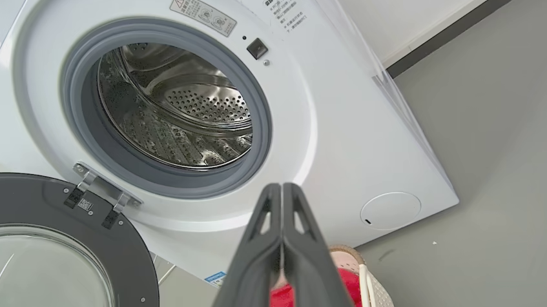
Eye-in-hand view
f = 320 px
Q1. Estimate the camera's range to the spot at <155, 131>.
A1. 0.867 m

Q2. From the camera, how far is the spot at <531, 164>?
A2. 0.570 m

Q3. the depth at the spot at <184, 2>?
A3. 0.413 m

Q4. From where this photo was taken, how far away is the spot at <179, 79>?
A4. 0.889 m

